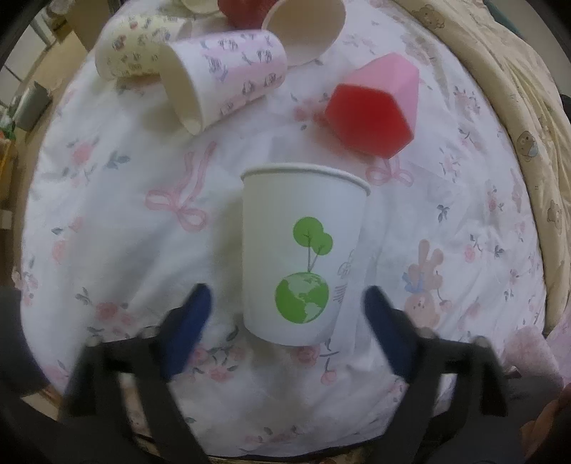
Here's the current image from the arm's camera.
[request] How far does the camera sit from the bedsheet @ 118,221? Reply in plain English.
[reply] Relative to the camera, the bedsheet @ 118,221 sits at a depth of 119 millimeters.
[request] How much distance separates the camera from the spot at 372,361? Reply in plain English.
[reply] From the lens, the spot at 372,361 is about 138 millimeters away.
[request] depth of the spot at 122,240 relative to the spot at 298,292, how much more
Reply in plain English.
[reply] Seen from the camera, the spot at 122,240 lies further off than the spot at 298,292 by about 27 millimeters.
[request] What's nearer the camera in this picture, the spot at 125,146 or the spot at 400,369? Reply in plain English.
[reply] Comparing how far the spot at 125,146 and the spot at 400,369 are from the camera, the nearer is the spot at 400,369.
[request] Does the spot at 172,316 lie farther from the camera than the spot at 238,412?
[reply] no
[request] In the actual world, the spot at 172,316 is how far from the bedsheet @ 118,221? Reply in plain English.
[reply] A string stretched from the spot at 172,316 to the bedsheet @ 118,221 would measure 91 millimeters.
